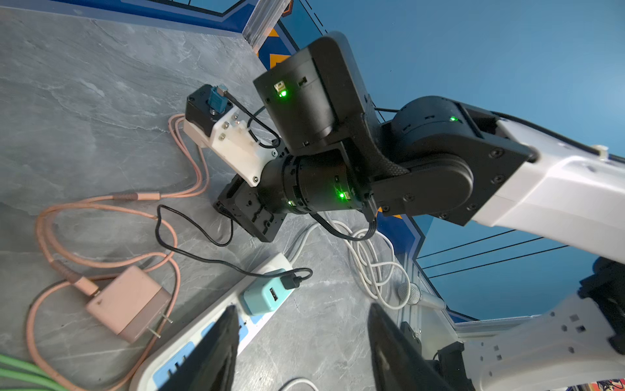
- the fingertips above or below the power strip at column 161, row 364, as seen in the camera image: above
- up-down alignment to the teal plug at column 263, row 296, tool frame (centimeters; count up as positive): -10
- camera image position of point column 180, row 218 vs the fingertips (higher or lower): higher
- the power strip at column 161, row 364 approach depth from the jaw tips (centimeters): 4
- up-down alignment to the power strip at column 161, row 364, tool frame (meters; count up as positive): -0.11
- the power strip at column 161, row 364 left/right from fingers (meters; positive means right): -0.12
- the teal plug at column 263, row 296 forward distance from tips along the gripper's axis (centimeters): 9
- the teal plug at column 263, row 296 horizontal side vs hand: left
